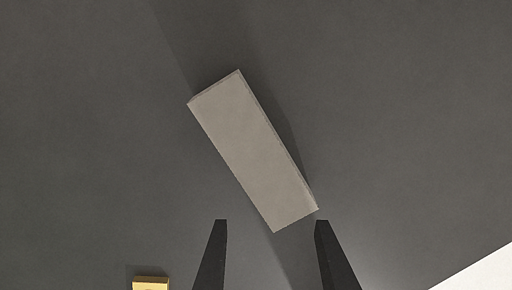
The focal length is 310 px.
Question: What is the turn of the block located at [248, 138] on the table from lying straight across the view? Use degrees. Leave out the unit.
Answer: 59

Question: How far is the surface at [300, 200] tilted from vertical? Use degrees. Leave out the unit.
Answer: 90

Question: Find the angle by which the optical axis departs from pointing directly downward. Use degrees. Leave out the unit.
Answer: 18

